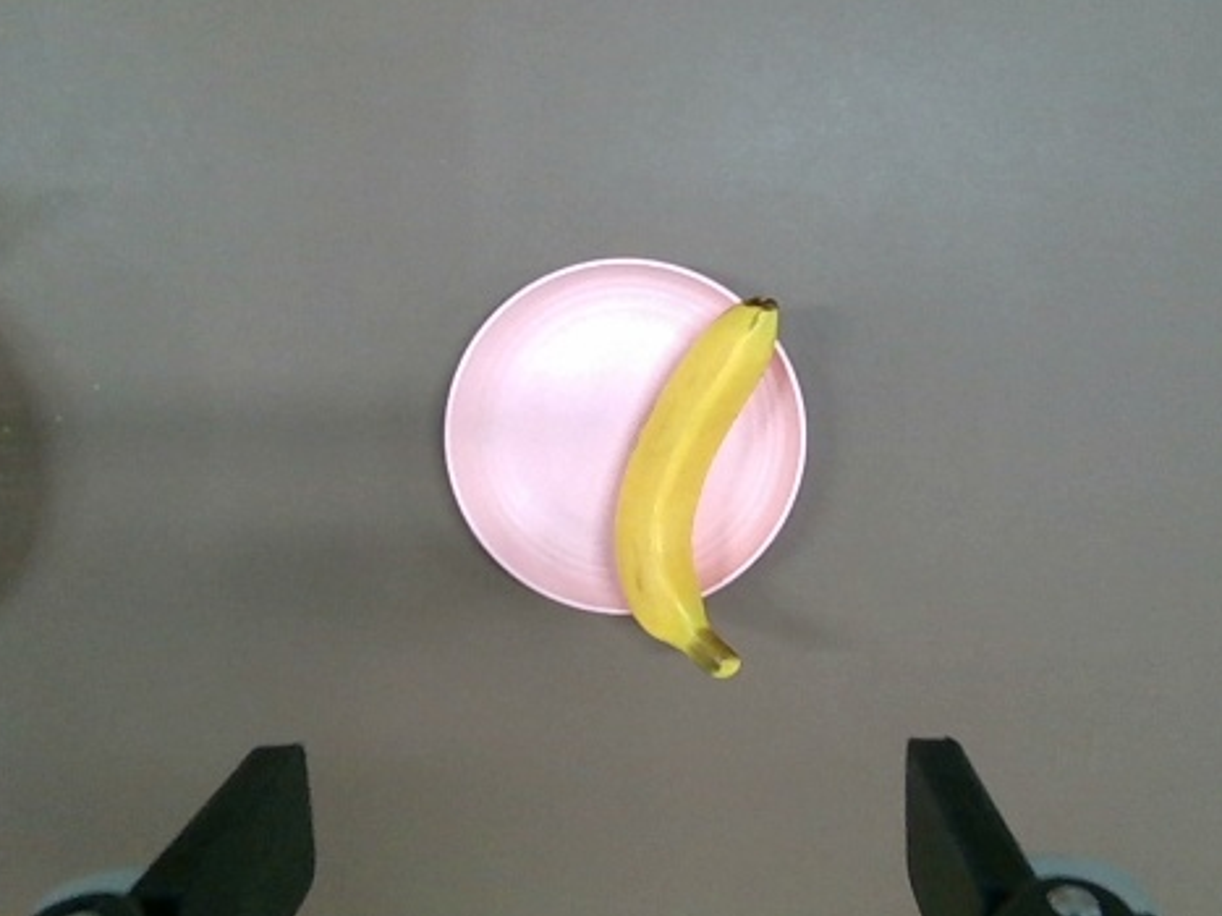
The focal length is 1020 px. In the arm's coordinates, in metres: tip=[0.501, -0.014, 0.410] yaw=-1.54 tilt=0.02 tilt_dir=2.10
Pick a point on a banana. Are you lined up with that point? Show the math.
Banana: pixel (702, 401)
Spot straight below the gripper: (659, 419)
Gap right in the image ≈ 0.022 m
Gap up in the image ≈ 0.011 m
Image right, in the arm's axes = (cos(yaw), sin(yaw)) = (cos(-1.54), sin(-1.54)) = (0.031, -1.000)
Image up, in the arm's axes = (-sin(yaw), cos(yaw)) = (1.000, 0.031)
Move = gap right × image right + gap up × image up = 0.022 × (0.031, -1.000) + 0.011 × (1.000, 0.031) = (0.012, -0.022) m
Target = tip + move = (0.501, -0.014) + (0.012, -0.022) = (0.513, -0.036) m
Length of the move = √(0.012² + (-0.022)²) = 0.025 m
Lined up (within 0.02 m)? 0.025 ≥ 0.02, so no
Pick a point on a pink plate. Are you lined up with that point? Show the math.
Pink plate: pixel (561, 375)
Spot straight below the gripper: (659, 419)
Gap right in the image ≈ -0.055 m
Gap up in the image ≈ 0.021 m
Image right, in the arm's axes = (cos(yaw), sin(yaw)) = (cos(-1.54), sin(-1.54)) = (0.031, -1.000)
Image up, in the arm's axes = (-sin(yaw), cos(yaw)) = (1.000, 0.031)
Move = gap right × image right + gap up × image up = -0.055 × (0.031, -1.000) + 0.021 × (1.000, 0.031) = (0.019, 0.056) m
Target = tip + move = (0.501, -0.014) + (0.019, 0.056) = (0.520, 0.042) m
Length of the move = √(0.019² + 0.056²) = 0.059 m
Lined up (within 0.02 m)? 0.059 ≥ 0.02, so no
